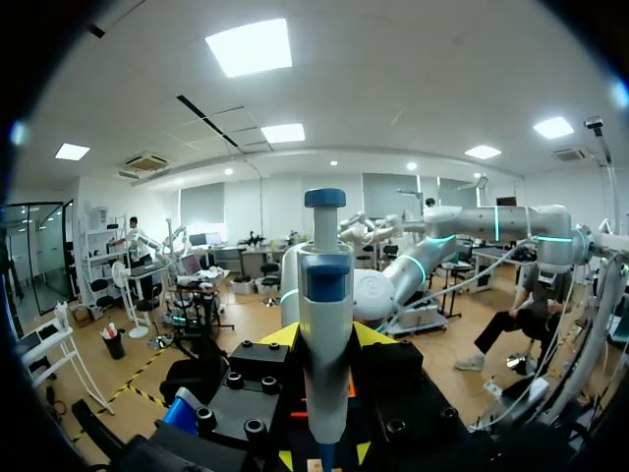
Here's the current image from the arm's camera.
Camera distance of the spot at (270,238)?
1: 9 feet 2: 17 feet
2
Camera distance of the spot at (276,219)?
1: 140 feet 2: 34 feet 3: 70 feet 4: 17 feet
4
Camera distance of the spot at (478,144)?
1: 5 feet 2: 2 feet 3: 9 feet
3
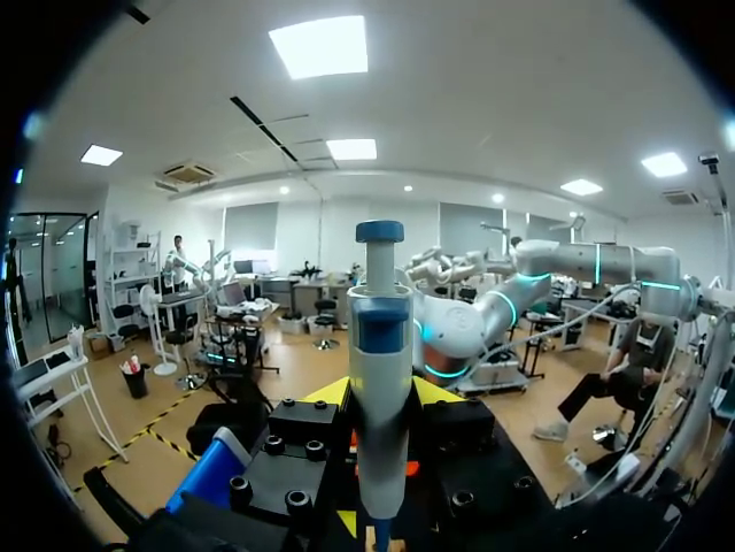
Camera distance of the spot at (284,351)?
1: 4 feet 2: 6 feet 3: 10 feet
3
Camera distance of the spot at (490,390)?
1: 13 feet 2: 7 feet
2
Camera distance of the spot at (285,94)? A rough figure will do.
5 feet
